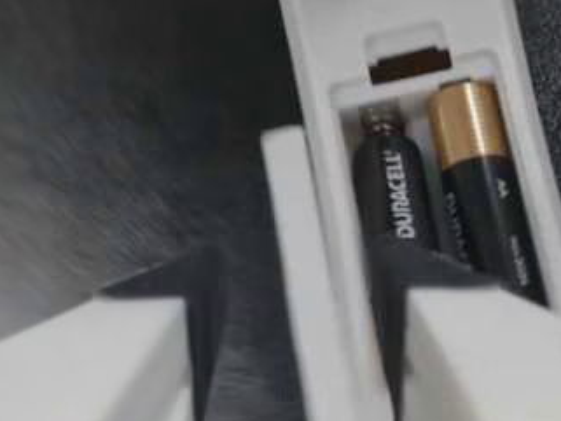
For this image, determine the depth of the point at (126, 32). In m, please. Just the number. 0.258
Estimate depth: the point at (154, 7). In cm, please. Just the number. 25.8
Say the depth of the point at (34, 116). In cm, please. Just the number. 25.5
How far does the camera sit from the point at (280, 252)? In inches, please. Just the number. 9.2
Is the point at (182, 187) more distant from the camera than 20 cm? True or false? true
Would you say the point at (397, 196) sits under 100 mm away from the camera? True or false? false
